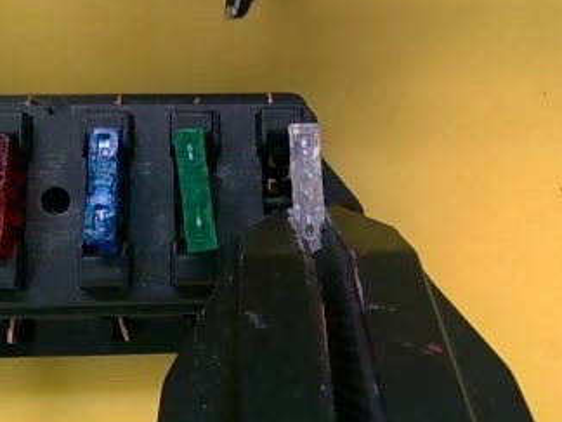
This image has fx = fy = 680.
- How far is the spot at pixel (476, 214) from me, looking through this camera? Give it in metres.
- 0.143 m
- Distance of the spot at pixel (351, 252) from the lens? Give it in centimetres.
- 8.0 cm
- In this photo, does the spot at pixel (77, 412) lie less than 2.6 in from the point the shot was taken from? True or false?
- False
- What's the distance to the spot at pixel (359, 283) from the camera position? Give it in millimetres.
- 74 mm
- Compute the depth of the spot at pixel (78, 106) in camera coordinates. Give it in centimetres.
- 11.4 cm
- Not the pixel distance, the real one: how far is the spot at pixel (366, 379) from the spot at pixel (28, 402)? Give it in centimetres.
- 8.3 cm
